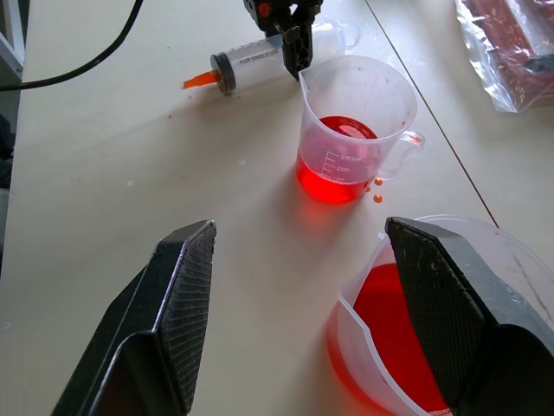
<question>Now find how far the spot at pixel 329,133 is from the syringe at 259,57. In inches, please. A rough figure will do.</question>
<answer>5</answer>
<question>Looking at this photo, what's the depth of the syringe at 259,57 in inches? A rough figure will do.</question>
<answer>12</answer>
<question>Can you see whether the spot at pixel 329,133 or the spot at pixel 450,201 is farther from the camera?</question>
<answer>spot at pixel 450,201</answer>
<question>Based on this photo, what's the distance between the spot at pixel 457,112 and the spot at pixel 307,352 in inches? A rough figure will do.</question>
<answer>11</answer>
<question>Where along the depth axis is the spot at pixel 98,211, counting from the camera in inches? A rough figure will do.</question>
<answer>11</answer>
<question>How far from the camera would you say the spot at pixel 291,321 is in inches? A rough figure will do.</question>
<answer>9</answer>
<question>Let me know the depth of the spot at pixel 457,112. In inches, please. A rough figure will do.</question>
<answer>13</answer>
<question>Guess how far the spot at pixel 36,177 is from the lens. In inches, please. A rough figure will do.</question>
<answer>11</answer>
